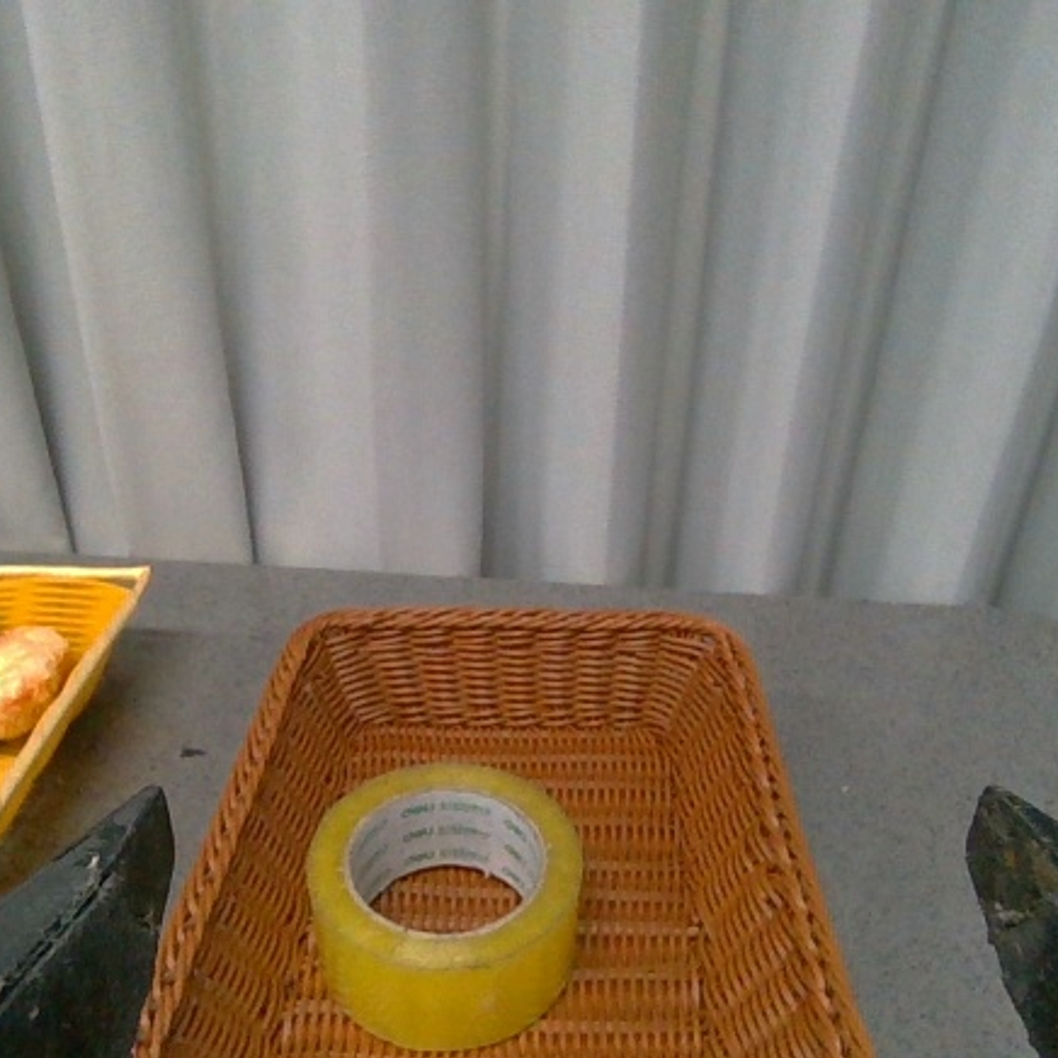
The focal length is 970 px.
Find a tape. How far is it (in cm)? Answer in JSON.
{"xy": [430, 993], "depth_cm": 34.6}
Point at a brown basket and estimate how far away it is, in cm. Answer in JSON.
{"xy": [704, 1037], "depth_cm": 37.4}
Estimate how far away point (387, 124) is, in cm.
54.9
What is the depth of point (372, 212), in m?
0.574
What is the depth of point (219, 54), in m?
0.561
